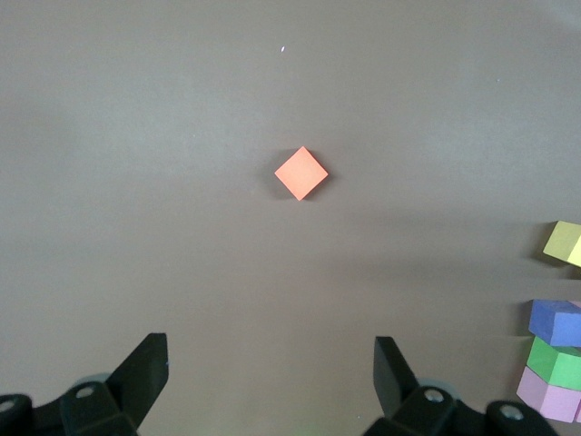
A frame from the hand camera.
> Counting pixel columns from the left edge, does the pink block at (557, 403) sit in a higher-numbered column than the orange block at (301, 173)?
yes
> To put the orange block at (301, 173) on the opposite side of the pink block at (557, 403) in the camera's view, should it be moved right or left?
right
> From the camera's own point of view, is the yellow block at (564, 245) toward its left or right?
right
